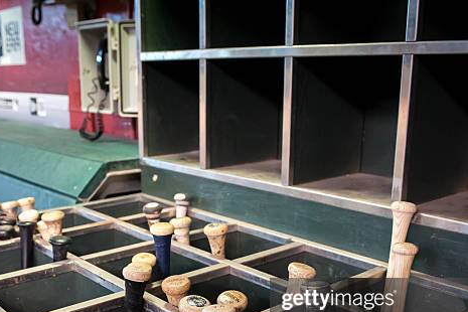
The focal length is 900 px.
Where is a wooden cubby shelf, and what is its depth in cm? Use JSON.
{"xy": [345, 124], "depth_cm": 191.7}
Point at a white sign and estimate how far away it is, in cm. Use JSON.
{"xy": [4, 37], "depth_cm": 407.2}
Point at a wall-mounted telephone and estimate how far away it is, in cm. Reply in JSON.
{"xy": [96, 88], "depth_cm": 319.7}
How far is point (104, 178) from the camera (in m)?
2.34
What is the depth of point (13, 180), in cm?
275.4
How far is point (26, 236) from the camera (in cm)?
179.4
